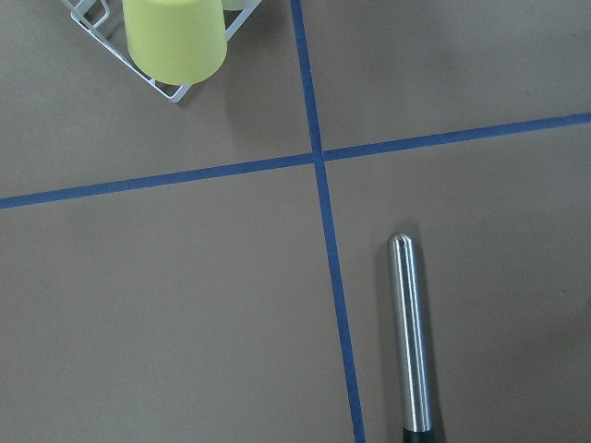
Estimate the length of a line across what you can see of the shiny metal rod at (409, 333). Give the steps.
Physical span ≈ 2.3 cm
Edge pixels: (397, 334), (422, 332)
Span in the image = sqrt((422 - 397)^2 + (334 - 332)^2) = 25 px
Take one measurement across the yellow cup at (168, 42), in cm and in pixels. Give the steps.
Physical span ≈ 7.0 cm
Edge pixels: (127, 42), (226, 42)
Span in the image = 226 - 127 = 99 px
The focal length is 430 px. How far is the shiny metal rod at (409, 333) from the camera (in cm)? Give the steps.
Distance = focal length * physical span / span in the image = 430 * 2.3 / 25 = 39.6 cm
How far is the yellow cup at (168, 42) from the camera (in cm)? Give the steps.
Distance = focal length * physical span / span in the image = 430 * 7.0 / 99 = 30.4 cm
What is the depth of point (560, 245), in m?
0.397
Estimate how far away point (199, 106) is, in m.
0.412
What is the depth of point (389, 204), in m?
0.403
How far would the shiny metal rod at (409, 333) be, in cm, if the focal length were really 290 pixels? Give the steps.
Distance = focal length * physical span / span in the image = 290 * 2.3 / 25 = 26.7 cm
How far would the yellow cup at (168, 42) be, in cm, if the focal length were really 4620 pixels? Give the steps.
Distance = focal length * physical span / span in the image = 4620 * 7.0 / 99 = 326.7 cm
